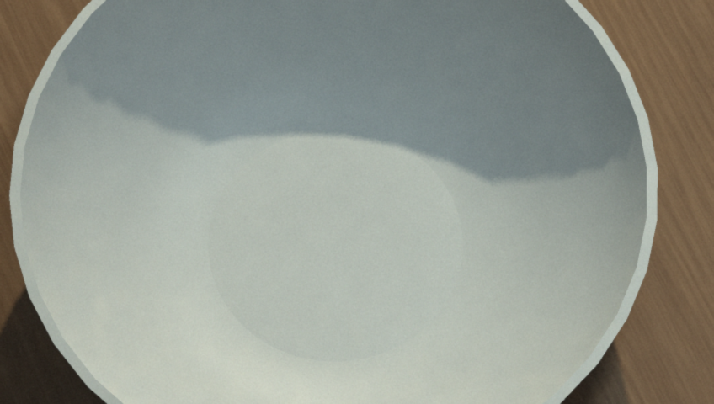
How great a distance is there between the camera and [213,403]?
92.4 cm

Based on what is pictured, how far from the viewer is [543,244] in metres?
0.947

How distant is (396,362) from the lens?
0.940m

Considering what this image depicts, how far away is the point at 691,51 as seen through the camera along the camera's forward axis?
0.987 metres

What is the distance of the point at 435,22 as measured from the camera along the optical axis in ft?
3.178

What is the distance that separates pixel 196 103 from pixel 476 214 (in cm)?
8.9

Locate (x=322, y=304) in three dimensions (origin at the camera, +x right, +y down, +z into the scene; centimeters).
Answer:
(-1.0, 3.0, 94.8)

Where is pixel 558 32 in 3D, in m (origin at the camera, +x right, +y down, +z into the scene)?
(0.059, -0.049, 0.949)

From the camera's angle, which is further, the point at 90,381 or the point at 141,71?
the point at 141,71

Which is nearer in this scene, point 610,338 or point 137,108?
point 610,338

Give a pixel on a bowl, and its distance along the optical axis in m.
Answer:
(333, 200), 0.962 m

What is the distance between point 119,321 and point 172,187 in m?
0.051

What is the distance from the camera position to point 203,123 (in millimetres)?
969

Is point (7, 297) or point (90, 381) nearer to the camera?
point (90, 381)

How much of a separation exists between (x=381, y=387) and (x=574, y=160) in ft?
0.286

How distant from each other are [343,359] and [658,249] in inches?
3.91

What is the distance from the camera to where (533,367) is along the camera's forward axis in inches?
36.24

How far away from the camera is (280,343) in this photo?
943 millimetres
